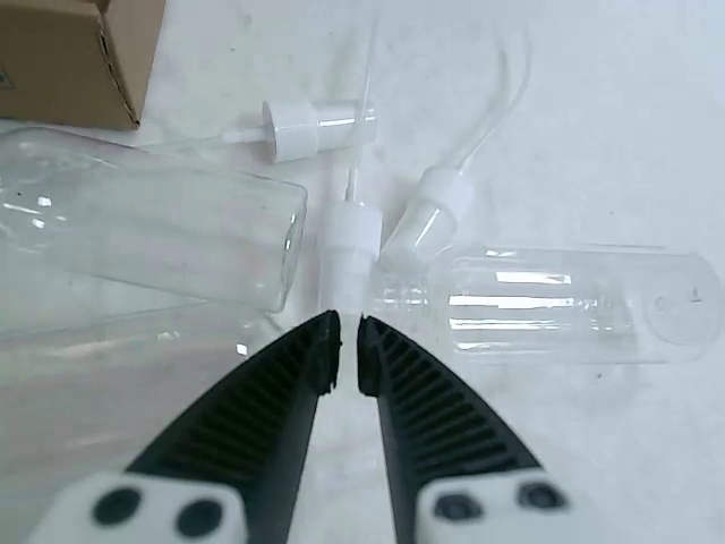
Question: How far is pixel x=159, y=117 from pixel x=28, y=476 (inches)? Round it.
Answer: 5 inches

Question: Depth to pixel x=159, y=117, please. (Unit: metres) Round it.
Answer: 0.21 metres

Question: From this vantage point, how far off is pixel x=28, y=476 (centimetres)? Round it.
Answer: 15 centimetres

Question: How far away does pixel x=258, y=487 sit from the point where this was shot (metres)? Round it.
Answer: 0.08 metres

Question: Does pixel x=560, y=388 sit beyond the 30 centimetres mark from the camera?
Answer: no

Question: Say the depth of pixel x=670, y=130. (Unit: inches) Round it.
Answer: 11 inches

